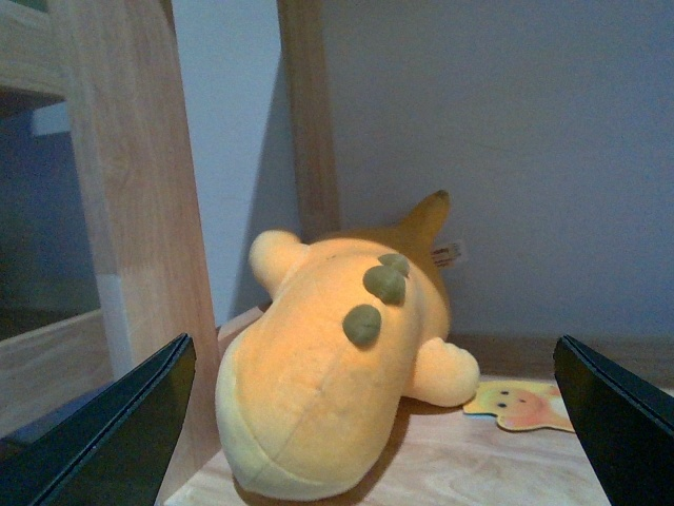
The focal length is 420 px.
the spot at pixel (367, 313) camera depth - 198 mm
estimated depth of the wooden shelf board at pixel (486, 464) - 238 mm
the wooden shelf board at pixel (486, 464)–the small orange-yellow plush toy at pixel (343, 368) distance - 116 mm
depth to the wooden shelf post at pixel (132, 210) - 215 mm
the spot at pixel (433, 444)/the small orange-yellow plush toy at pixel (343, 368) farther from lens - the spot at pixel (433, 444)
